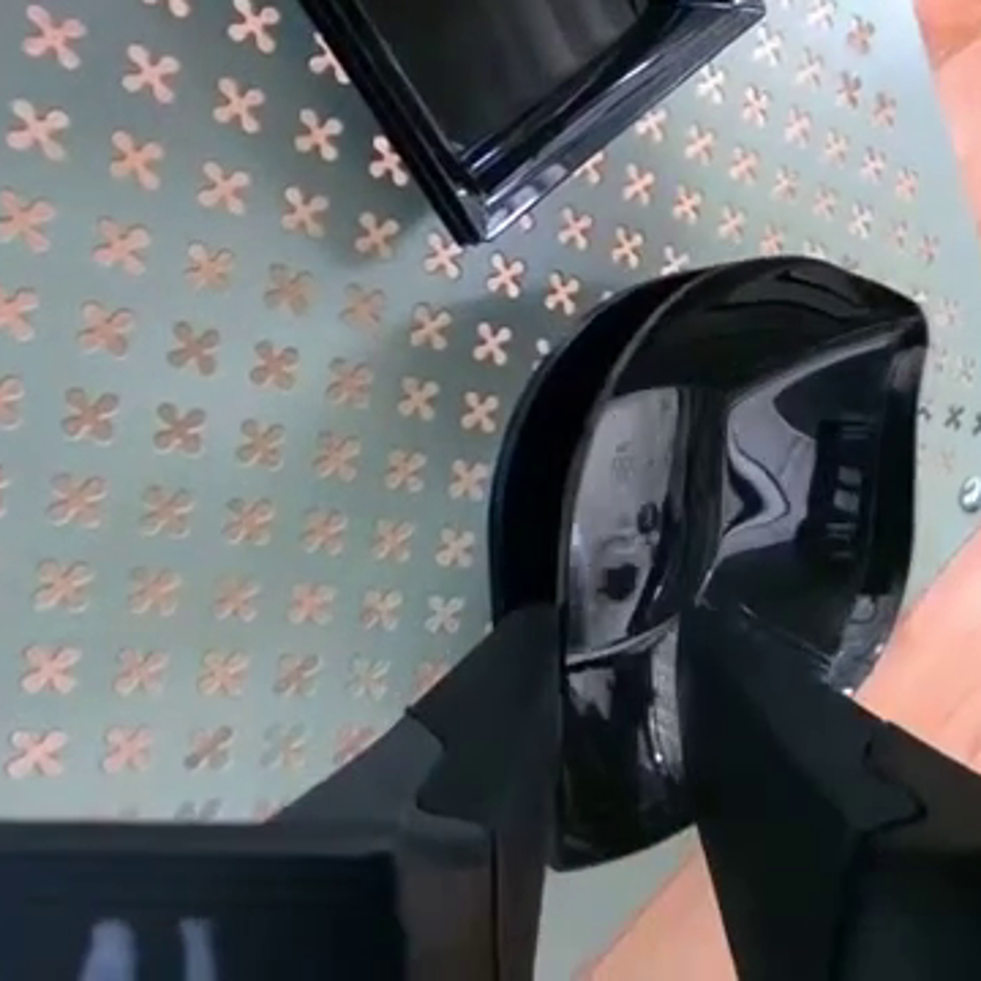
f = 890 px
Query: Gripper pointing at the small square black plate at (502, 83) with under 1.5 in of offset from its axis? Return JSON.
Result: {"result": false}
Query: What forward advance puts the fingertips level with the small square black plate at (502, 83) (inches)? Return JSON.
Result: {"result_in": 1.7}
